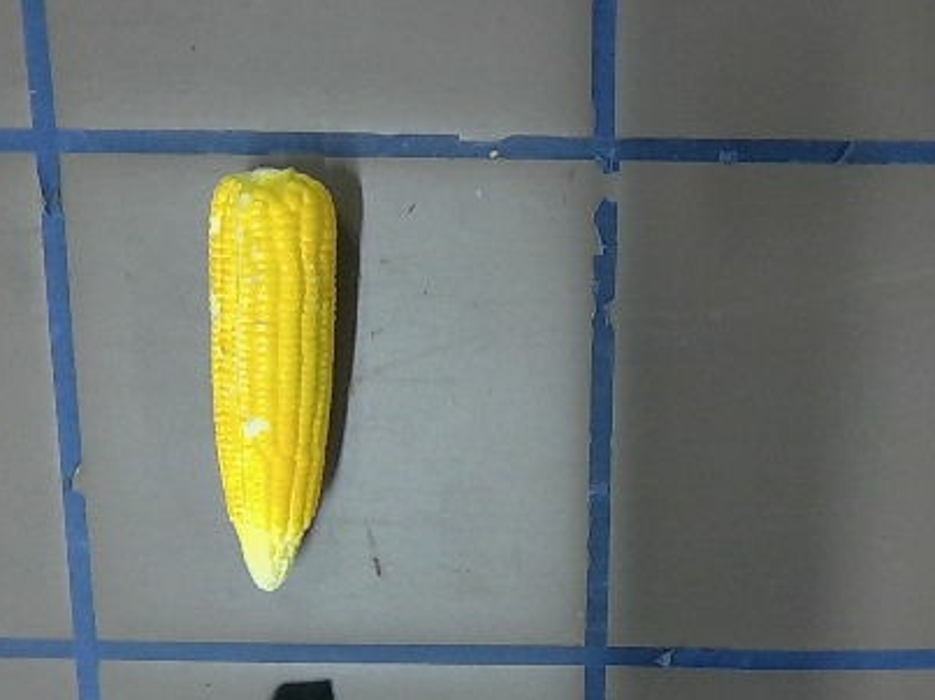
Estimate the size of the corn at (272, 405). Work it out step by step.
Real span: about 18.3 cm
Edges: (272, 170), (272, 589)
Span in the image = 589 - 170 = 419 px
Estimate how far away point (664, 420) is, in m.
0.483
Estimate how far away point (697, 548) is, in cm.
49.6
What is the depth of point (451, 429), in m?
0.484
